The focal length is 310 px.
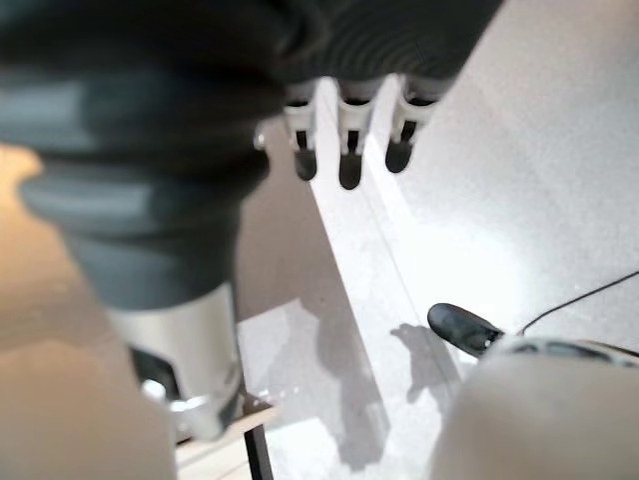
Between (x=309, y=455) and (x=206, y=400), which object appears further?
(x=309, y=455)

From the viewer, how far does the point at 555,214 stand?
606 millimetres

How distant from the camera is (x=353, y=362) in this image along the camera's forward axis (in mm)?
636

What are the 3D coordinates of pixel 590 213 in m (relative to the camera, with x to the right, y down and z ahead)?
(0.543, -0.079, 0.592)

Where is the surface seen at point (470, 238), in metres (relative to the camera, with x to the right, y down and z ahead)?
(0.335, -0.033, 0.632)

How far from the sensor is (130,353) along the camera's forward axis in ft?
0.243

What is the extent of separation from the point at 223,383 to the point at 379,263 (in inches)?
23.86

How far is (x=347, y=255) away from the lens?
681 mm

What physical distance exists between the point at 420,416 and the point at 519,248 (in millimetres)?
375

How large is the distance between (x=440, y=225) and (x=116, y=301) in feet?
2.206

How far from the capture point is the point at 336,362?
2.111 feet

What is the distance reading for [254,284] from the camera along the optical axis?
0.705 metres

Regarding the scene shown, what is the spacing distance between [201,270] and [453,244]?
66.0 cm

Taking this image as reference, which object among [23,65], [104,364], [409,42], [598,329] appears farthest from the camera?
[598,329]

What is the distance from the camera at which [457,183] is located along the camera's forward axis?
2.154ft

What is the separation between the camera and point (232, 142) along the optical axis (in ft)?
0.177

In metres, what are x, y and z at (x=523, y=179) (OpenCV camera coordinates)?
(0.440, -0.151, 0.631)

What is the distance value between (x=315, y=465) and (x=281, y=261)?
1.370 ft

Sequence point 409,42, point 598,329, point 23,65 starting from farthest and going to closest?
point 598,329
point 409,42
point 23,65

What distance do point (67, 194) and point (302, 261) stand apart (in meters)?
0.638

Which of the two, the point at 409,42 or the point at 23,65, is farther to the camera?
the point at 409,42

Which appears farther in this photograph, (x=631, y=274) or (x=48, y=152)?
(x=631, y=274)

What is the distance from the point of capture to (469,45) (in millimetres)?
82
